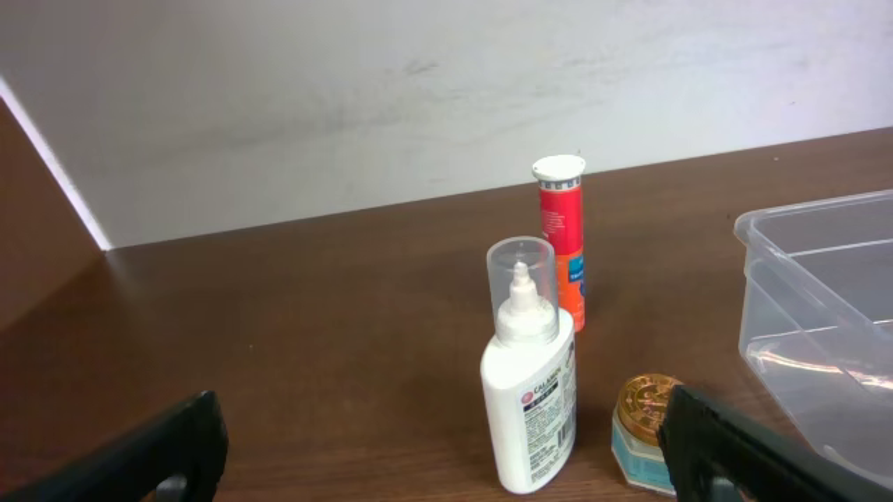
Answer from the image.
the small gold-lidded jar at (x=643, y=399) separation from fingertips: 17.5 cm
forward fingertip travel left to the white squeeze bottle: 9.0 cm
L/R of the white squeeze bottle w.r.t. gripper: right
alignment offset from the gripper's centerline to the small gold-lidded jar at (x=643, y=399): right: 10.1 cm, down: 9.8 cm
